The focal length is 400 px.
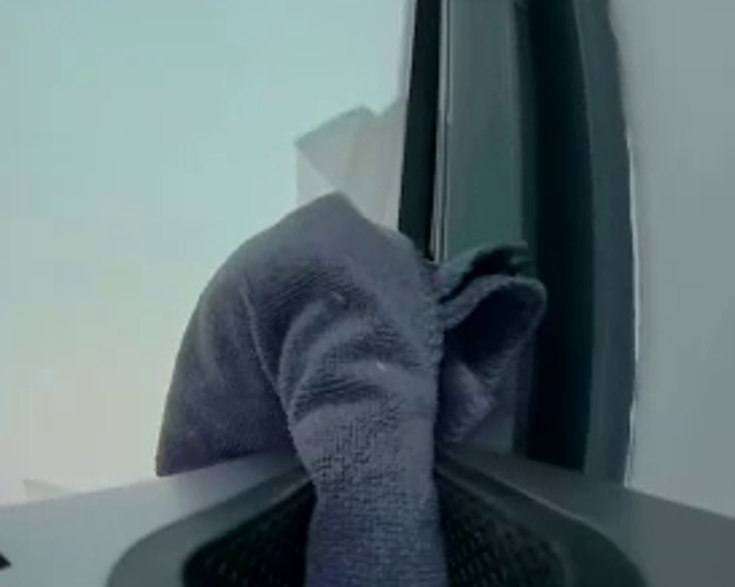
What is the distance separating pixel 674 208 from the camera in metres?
0.110

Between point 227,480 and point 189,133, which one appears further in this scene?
point 189,133

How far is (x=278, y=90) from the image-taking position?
0.991ft

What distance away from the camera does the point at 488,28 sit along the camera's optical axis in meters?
0.153

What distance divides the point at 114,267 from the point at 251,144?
152 millimetres

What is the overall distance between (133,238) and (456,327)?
0.296 m

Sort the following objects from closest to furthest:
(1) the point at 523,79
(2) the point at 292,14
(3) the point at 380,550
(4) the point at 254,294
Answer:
(3) the point at 380,550
(4) the point at 254,294
(1) the point at 523,79
(2) the point at 292,14

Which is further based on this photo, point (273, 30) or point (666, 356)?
point (273, 30)

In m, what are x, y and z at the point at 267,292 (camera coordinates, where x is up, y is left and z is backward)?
(0.000, 0.026, -0.105)

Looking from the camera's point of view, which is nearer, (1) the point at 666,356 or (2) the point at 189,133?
(1) the point at 666,356

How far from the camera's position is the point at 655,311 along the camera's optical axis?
118 mm

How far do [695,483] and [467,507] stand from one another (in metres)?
0.073

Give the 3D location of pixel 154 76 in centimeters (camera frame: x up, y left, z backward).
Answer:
(18.0, 18.4, -29.7)

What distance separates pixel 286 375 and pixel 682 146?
140 millimetres

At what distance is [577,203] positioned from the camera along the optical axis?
131 mm

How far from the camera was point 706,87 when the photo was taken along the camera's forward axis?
3.60 inches

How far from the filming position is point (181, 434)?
119 mm

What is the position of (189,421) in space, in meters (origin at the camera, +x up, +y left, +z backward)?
(-0.040, 0.054, -0.119)

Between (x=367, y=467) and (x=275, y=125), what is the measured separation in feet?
0.945

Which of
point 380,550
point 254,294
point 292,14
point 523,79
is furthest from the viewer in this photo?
point 292,14

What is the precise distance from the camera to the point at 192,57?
29.7 cm

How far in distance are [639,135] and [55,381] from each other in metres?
0.436

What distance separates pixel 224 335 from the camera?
112 mm
